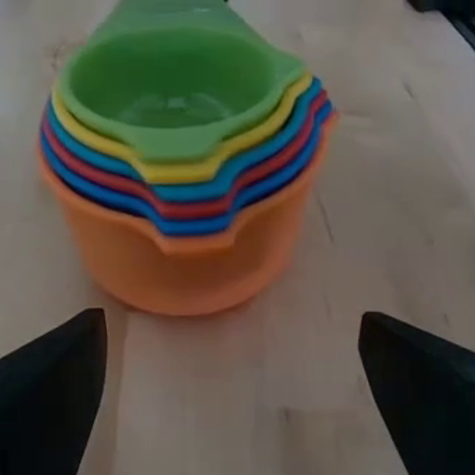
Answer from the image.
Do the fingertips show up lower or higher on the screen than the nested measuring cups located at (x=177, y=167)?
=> In the photo, the fingertips appear lower than the nested measuring cups located at (x=177, y=167).
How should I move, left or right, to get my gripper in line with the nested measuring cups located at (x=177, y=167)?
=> My answer: left.
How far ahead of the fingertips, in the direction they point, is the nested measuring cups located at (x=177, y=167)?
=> About 0.2 inches along the axis.
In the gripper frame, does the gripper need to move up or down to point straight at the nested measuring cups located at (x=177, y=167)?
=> Go up.
